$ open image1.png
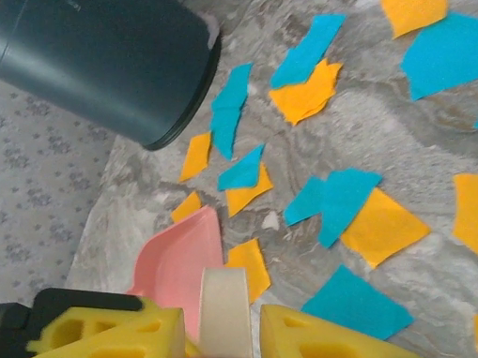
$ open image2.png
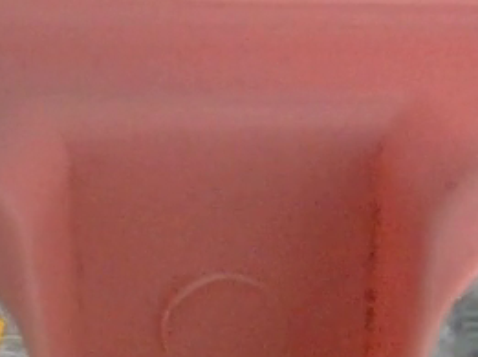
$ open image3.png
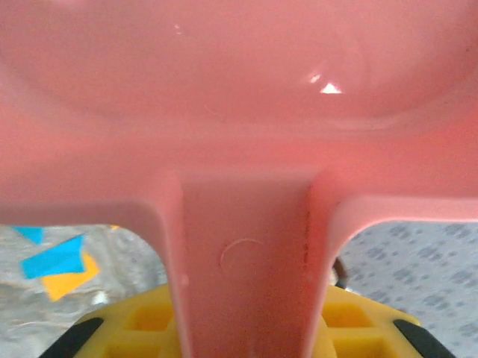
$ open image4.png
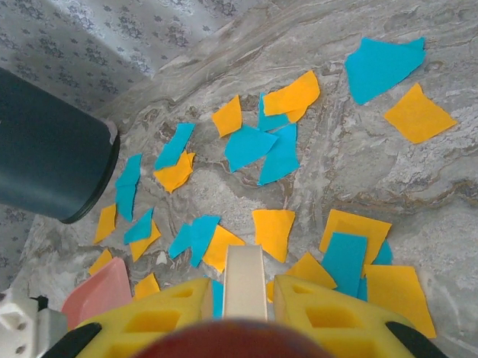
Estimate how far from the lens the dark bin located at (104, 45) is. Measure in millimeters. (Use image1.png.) About 446 mm.
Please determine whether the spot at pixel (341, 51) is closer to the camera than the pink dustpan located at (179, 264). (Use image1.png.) yes
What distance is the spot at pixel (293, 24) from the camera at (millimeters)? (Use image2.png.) Looks like 62 mm.
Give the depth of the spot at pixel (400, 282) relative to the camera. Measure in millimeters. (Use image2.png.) That's 50 mm.
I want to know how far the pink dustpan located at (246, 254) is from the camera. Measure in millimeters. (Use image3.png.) The pink dustpan located at (246, 254) sits about 54 mm away.
